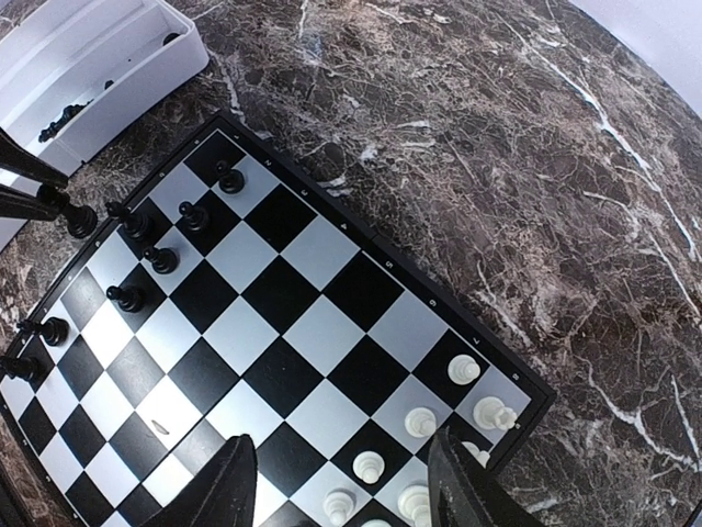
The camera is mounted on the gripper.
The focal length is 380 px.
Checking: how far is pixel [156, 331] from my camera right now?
About 7.8 in
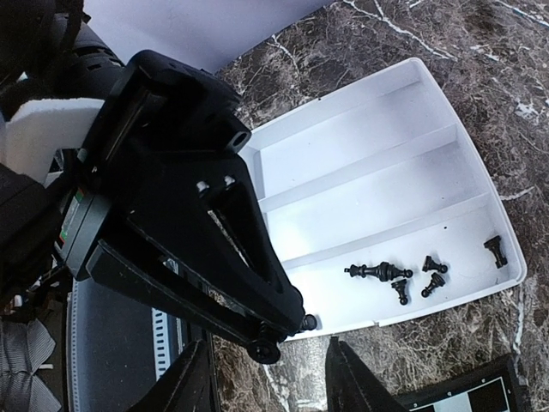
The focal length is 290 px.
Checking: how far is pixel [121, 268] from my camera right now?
About 3.7 in
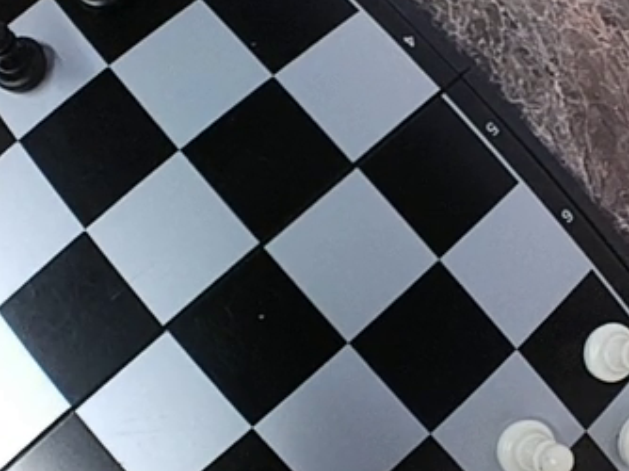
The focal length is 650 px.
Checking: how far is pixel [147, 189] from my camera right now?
About 6.3 in
